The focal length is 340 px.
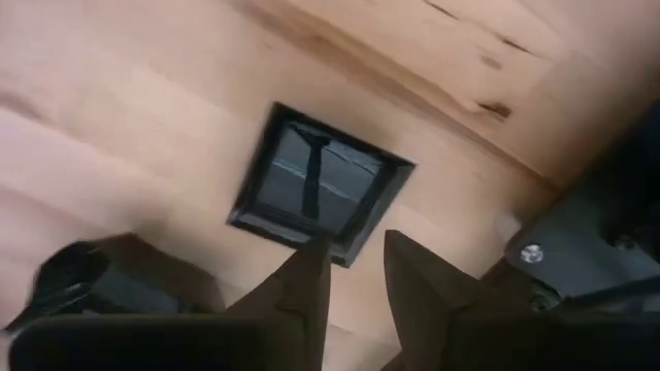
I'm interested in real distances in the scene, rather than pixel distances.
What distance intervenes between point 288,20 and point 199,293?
0.132 metres

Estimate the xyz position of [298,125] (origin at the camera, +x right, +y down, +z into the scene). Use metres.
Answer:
(-0.013, -0.026, 0.144)

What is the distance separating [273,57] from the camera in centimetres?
13.1

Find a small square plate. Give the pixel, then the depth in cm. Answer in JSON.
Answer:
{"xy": [321, 186], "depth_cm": 15.8}

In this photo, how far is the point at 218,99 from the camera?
0.139 m

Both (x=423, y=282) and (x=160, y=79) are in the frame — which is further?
(x=160, y=79)

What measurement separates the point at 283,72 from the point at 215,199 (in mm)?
70

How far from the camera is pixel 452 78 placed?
0.439ft

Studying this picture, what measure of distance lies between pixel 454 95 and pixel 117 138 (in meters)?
0.147

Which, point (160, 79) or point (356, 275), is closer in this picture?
point (160, 79)

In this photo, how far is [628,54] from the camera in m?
0.129

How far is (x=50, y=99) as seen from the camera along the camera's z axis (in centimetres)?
13.9

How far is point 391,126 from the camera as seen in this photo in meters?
0.144

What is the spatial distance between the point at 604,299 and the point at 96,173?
242 mm

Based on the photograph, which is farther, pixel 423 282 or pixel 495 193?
pixel 495 193

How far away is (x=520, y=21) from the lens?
0.124m

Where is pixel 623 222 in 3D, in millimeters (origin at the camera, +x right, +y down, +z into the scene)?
(123, 15, 137)

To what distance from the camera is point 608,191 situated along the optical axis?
5.24 inches
